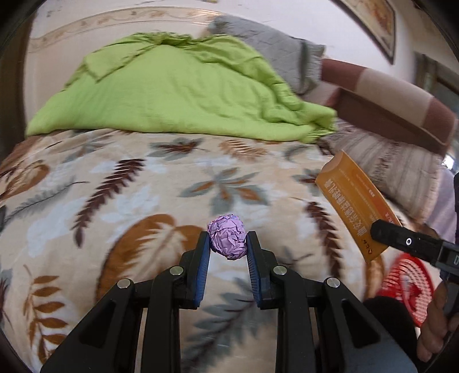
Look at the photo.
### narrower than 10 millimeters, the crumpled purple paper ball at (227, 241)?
no

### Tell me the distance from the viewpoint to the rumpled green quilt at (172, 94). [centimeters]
49.7 centimeters

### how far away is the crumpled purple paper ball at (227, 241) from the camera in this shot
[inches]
4.3 inches

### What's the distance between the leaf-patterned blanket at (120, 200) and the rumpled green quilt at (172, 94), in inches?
16.7 inches

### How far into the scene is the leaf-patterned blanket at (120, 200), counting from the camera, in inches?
9.2 inches

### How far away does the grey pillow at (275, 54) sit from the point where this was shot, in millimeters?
685 millimeters

